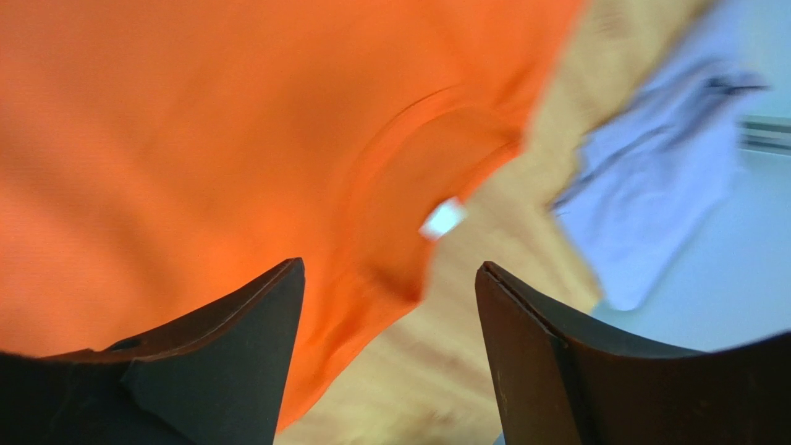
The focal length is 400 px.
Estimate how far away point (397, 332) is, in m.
0.322
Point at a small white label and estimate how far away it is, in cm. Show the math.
Position in the image: (444, 218)
Opposite edges: (426, 237), (460, 202)
Apparent size = sqrt((460 - 426)^2 + (237 - 202)^2) = 49 px
Actual size: about 3.8 cm
Distance = focal length * actual size / apparent size = 400 * 3.8 / 49 = 31.0 cm
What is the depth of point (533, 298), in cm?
10.0
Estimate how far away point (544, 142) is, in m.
0.326
